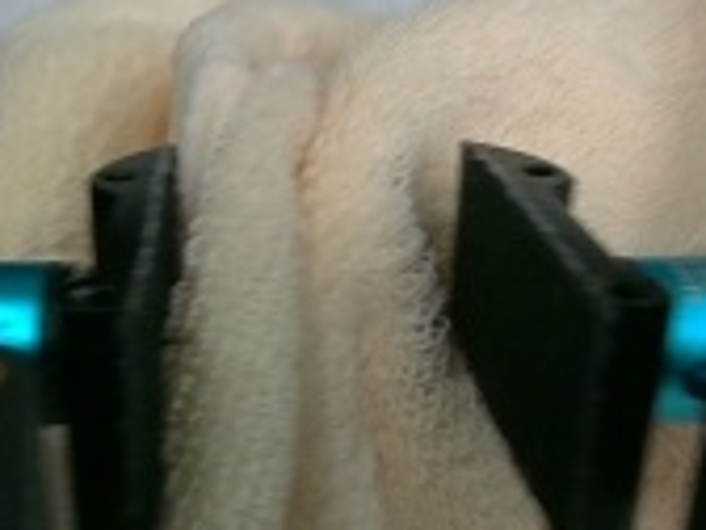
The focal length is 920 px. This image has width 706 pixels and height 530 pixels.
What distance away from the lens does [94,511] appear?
0.077 metres

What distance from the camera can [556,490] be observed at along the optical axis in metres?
0.085

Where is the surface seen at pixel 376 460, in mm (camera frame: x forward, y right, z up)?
(107, 2, -22)

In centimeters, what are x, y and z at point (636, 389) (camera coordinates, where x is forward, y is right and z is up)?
(7.9, 2.3, -1.0)

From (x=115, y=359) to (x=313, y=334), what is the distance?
35 millimetres

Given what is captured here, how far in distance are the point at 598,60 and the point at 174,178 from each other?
2.69 inches

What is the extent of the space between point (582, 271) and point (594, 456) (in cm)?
1.5

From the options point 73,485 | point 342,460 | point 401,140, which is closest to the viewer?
point 73,485

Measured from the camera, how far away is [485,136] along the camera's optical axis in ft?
0.432

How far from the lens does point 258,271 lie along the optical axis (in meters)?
0.095

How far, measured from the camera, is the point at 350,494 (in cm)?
10.0

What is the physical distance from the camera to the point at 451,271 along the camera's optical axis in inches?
4.53

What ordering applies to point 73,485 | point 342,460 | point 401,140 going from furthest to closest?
point 401,140, point 342,460, point 73,485

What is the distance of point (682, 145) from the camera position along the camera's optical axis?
0.432ft

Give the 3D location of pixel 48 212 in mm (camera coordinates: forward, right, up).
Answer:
(120, -41, 7)

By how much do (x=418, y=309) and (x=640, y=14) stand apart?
6.4 centimetres

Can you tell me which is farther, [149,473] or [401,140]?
[401,140]

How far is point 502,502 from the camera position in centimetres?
10.5

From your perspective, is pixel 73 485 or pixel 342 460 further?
pixel 342 460

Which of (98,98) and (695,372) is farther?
(98,98)

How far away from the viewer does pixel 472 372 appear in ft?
0.343
